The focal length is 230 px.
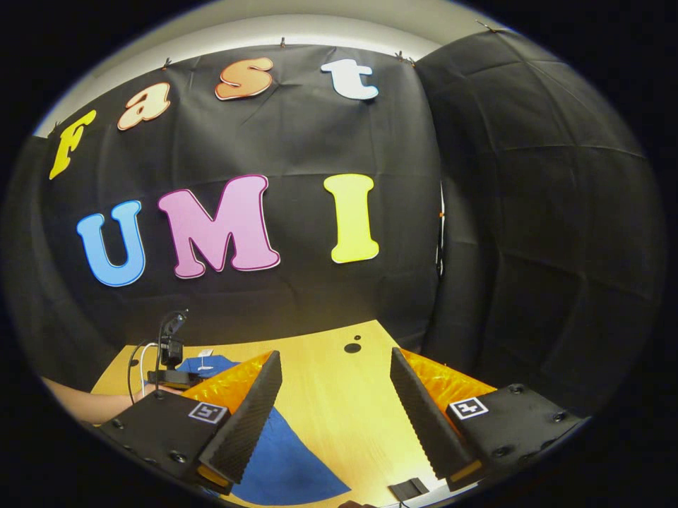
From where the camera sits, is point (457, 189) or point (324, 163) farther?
point (457, 189)

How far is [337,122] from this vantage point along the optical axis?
2.037ft

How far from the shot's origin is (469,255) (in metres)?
0.77

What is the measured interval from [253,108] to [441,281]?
40.31 inches

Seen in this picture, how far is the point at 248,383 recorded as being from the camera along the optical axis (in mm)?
92

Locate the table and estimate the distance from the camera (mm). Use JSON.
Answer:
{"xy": [340, 409], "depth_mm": 412}

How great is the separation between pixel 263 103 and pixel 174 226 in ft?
1.72

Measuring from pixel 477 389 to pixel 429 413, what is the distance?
1.18 inches

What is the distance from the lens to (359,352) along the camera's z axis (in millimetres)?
658

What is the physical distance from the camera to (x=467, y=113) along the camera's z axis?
570mm

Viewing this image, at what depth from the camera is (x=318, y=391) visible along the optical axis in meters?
0.48

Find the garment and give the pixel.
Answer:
[290, 466]

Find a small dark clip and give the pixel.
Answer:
(408,488)

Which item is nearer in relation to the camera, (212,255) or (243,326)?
(212,255)

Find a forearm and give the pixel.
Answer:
(92,406)

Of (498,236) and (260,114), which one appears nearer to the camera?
(260,114)

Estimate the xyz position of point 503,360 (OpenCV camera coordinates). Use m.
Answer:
(0.647, 0.455, 0.601)

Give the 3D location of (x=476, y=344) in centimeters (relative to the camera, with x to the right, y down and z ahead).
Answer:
(58.2, 42.3, 74.4)

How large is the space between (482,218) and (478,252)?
148 mm

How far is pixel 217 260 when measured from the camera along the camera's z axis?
61.7 centimetres

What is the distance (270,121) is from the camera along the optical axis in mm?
559
